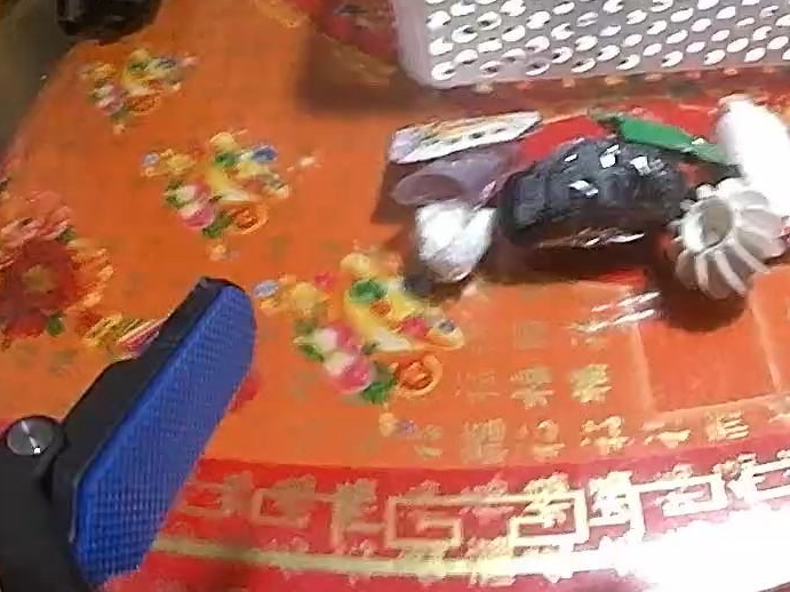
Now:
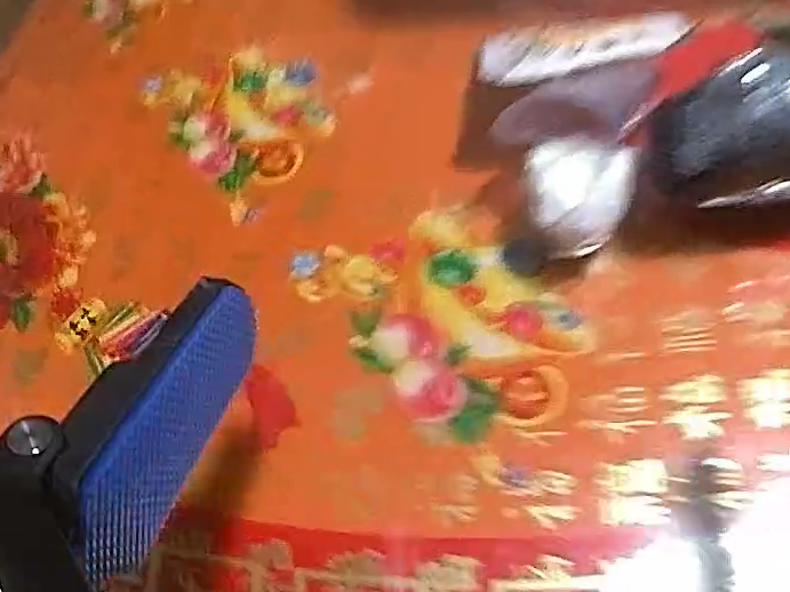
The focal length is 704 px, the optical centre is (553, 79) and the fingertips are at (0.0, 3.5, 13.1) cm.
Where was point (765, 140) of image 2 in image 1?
[577, 201]
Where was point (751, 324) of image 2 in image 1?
[577, 332]
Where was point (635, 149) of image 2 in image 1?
[492, 209]
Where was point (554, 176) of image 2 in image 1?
[432, 227]
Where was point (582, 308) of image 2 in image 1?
[457, 318]
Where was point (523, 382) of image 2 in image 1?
[413, 366]
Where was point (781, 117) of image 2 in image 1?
[588, 185]
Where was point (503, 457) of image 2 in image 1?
[398, 415]
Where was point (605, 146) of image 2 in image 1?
[470, 207]
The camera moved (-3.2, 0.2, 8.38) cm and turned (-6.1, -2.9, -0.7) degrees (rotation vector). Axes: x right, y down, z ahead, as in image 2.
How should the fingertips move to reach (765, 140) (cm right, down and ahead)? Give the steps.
Same point in image 1: (577, 201)
Lens distortion: small
Without the rotation = (577, 201) rotated by (6.1, 2.9, 0.7) degrees = (611, 126)
Shift in x = 611 - 765 = -154 px
Pixels from centre = 611 - 553 = 58 px
Depth = (focal length × move right - pixels from centre × move ahead) / shift = (704 × (-3.2) - 58 × 8.38) / (-154) = (-2252.8 - 486.04) / (-154) = -2738.84 / (-154) = 17.8 cm
Right of the camera ≈ 5.5 cm
Down from the camera ≈ 1.6 cm
From the fingertips = (right, down, depth) - fingertips = (5.5, 1.6, 17.8) - (0.0, 3.5, 13.1) = (5.5, -1.9, 4.7) cm
Would closing now pinch that exact spot? no
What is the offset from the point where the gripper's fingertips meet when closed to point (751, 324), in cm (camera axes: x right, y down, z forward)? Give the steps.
Same point in image 1: (577, 332)
Lens distortion: too large to triangulate
Estimated depth ≈ 17.6 cm
Right of the camera ≈ 5.3 cm
Down from the camera ≈ 6.6 cm
From the fingertips = (right, down, depth) - fingertips = (5.3, 6.6, 17.6) - (0.0, 3.5, 13.1) = (5.3, 3.1, 4.5) cm
Would closing now pinch that exact spot? no
